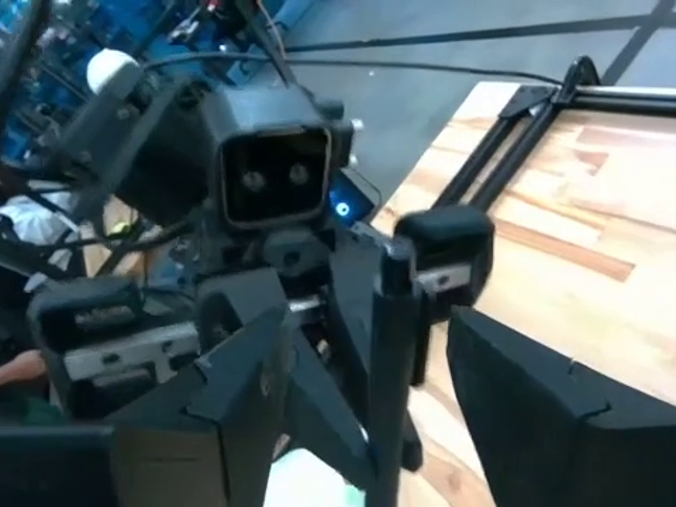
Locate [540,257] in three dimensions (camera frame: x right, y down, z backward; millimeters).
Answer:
(236, 4, -538)

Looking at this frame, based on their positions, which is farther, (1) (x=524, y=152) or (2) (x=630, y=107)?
(1) (x=524, y=152)

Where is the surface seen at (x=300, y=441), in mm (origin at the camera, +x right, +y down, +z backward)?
(-12, 58, -143)

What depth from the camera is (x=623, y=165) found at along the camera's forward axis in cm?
53.1

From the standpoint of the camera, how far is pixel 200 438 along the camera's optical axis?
0.05 meters

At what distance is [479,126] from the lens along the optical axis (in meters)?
0.72

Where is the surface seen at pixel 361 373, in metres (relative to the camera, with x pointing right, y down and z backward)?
(0.007, 0.039, -0.148)

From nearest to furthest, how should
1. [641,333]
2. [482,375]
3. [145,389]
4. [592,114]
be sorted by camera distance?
[482,375] → [145,389] → [641,333] → [592,114]

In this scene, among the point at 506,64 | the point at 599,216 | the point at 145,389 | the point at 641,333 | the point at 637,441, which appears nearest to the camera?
the point at 637,441

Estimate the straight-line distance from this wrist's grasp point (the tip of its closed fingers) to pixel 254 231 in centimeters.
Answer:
9.3

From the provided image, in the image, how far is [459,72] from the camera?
2.35m

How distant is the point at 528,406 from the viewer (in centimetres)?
7.3

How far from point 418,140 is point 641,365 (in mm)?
1956

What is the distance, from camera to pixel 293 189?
0.610ft

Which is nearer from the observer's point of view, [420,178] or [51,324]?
[51,324]

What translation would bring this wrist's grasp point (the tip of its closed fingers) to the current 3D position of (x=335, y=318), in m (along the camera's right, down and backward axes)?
(-0.010, 0.006, -0.059)

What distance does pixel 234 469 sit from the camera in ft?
0.21

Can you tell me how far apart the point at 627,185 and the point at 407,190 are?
317mm

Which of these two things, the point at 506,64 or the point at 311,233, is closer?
the point at 311,233

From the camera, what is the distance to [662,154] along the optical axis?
1.665 feet

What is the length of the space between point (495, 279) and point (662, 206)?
0.19 m

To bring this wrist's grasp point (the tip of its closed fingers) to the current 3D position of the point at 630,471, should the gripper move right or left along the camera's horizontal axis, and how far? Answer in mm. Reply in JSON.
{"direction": "right", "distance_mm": 24}

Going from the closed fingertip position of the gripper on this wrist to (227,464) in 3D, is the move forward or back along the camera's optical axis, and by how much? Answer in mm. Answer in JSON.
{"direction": "back", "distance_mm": 48}

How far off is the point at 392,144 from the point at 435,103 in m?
0.30

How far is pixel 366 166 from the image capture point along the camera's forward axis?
2.43m

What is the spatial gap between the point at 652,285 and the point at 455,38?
2499 millimetres

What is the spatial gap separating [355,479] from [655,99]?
1.972 ft
